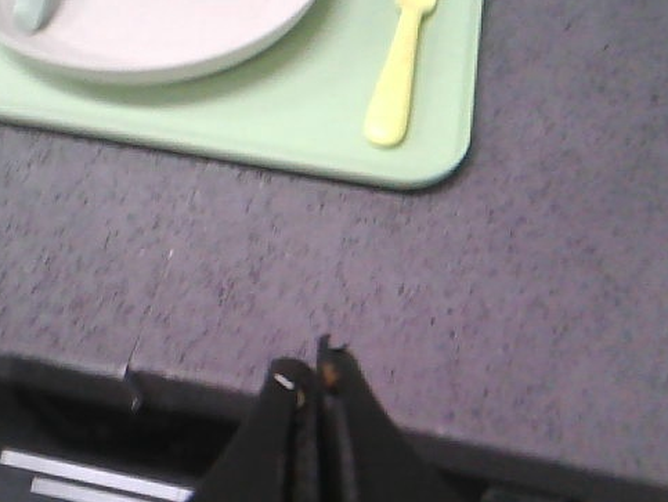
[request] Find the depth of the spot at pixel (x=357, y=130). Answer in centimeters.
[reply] 36.8 centimeters
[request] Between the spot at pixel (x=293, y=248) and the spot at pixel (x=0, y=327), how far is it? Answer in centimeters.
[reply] 13.5 centimeters
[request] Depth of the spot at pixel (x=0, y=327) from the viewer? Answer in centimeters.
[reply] 29.6 centimeters
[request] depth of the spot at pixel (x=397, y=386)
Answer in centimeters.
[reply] 29.4 centimeters
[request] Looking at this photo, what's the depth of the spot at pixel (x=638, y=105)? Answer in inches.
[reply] 15.5 inches
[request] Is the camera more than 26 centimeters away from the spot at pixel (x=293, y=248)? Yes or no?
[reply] Yes
